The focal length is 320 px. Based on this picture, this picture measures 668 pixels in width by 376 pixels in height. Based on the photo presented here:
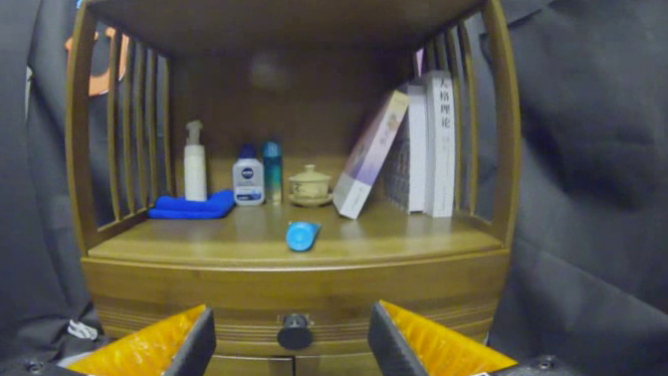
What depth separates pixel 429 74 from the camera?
48.7 centimetres

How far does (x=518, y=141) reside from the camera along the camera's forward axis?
34.0cm

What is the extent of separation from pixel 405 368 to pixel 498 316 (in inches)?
42.02

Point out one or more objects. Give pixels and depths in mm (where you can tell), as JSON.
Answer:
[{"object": "wooden cabinet", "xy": [295, 290], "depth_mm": 339}, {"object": "lidded ceramic jar", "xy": [309, 186], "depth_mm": 607}, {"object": "dark round knob", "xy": [295, 331]}, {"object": "countertop", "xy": [204, 244], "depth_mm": 392}, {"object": "white pump bottle", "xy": [194, 163], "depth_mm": 607}, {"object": "folded blue cloth", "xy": [192, 206], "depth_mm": 527}]

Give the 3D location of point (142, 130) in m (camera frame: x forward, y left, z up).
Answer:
(0.500, 0.342, 0.120)

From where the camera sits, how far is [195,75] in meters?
0.624

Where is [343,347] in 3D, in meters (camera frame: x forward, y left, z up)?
(0.355, -0.017, -0.225)

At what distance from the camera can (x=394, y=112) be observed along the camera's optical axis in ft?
1.639

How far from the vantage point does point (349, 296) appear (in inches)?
13.65

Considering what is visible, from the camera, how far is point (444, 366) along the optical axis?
0.292 ft

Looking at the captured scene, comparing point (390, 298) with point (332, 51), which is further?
point (332, 51)

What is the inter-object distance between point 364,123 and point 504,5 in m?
0.743

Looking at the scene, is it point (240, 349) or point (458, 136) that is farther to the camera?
point (458, 136)

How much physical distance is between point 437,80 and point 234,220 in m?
0.423

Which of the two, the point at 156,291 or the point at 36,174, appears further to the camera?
the point at 36,174

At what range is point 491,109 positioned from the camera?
884 mm

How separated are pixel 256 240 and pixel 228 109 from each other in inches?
14.86

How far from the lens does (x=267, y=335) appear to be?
0.342m
